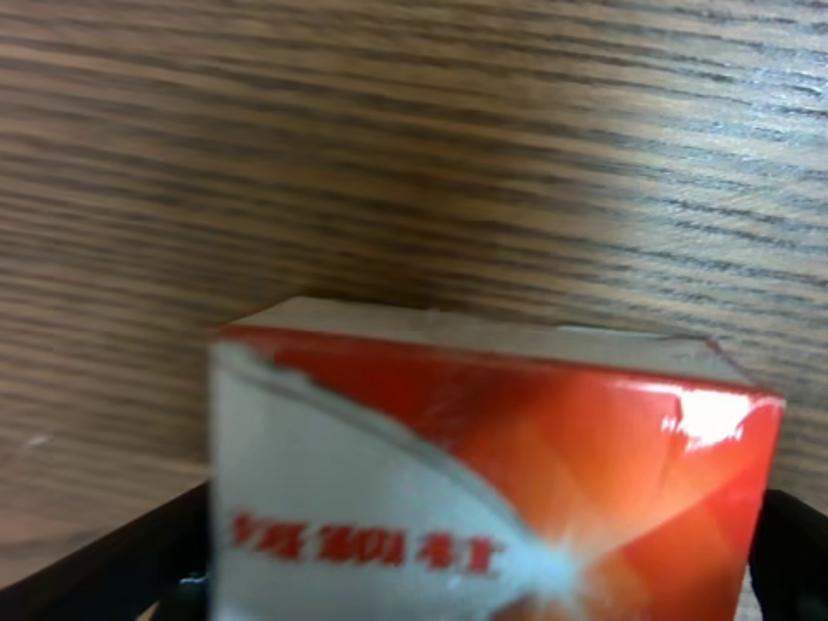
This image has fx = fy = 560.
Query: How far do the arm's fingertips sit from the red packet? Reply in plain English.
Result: The gap between the jaw tips and the red packet is about 30 mm.
